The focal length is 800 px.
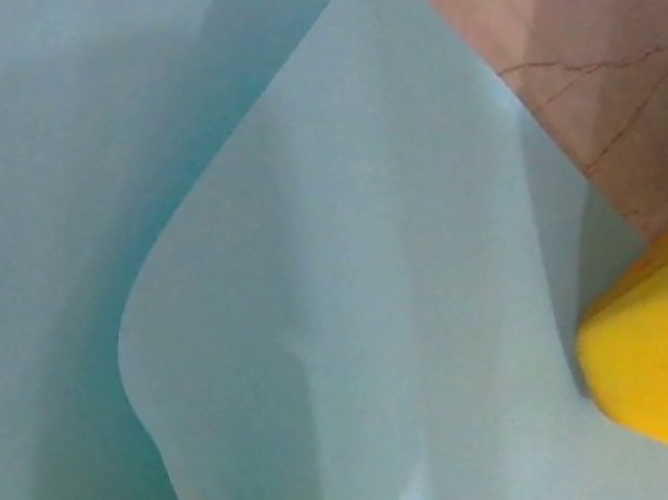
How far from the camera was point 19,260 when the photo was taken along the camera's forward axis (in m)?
0.085

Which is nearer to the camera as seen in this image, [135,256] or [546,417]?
[135,256]

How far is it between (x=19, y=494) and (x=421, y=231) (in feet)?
0.206

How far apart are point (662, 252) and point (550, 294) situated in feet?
0.058

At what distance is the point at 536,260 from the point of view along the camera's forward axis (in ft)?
0.411

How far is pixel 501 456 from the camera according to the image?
0.393ft

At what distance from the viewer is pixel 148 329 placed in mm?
91

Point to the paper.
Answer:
[254, 298]

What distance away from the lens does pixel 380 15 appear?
0.369ft

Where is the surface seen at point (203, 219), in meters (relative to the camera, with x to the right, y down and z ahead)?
(-0.016, -0.004, 0.096)

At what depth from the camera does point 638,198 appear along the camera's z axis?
13.8 centimetres

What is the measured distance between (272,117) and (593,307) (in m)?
0.060

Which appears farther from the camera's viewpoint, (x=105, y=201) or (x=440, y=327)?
(x=440, y=327)

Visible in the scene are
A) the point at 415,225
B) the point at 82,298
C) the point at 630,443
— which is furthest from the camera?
the point at 630,443

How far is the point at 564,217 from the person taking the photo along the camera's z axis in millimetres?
129

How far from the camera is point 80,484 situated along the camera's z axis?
0.286 ft

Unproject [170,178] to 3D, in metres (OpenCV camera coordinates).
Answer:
(-0.020, -0.009, 0.095)

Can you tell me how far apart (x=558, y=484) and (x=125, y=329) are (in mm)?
73
